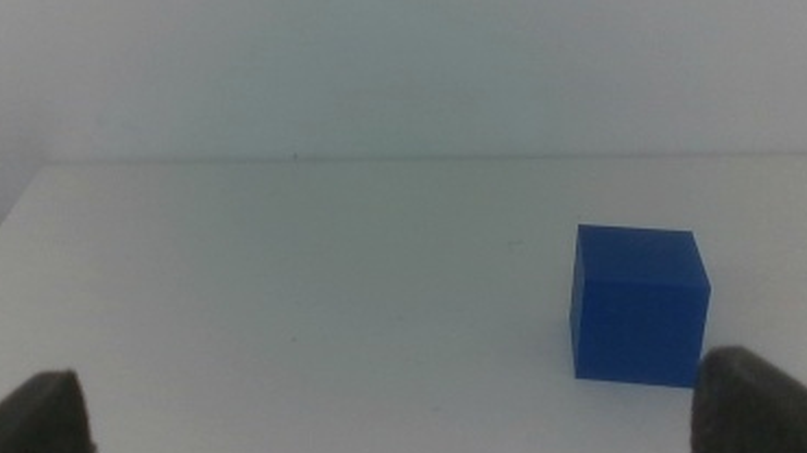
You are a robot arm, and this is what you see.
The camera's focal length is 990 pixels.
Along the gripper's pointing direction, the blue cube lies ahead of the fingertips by 26.4 cm.
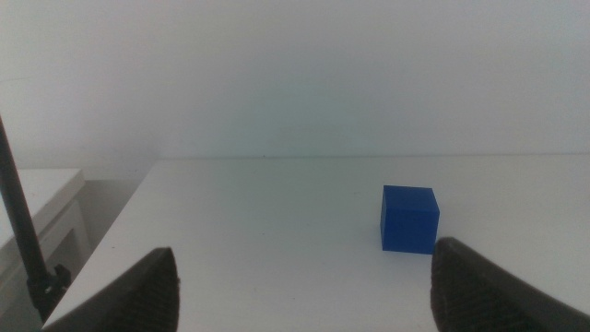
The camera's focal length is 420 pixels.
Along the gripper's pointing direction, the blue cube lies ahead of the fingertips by 26.4 cm.
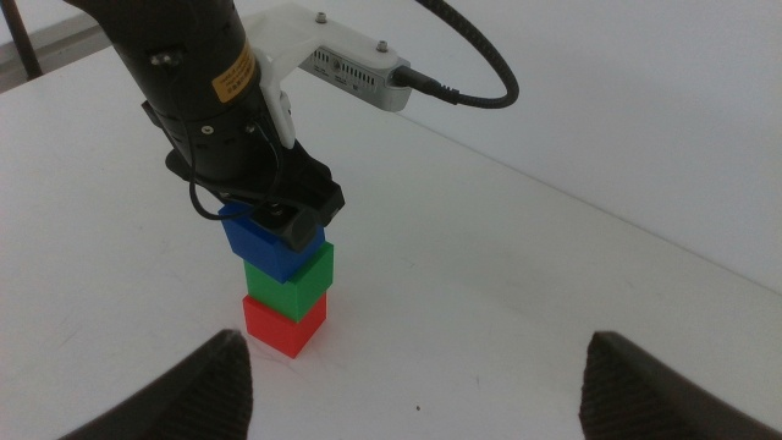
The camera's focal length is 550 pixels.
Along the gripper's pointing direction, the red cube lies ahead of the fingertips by 30.2 cm.
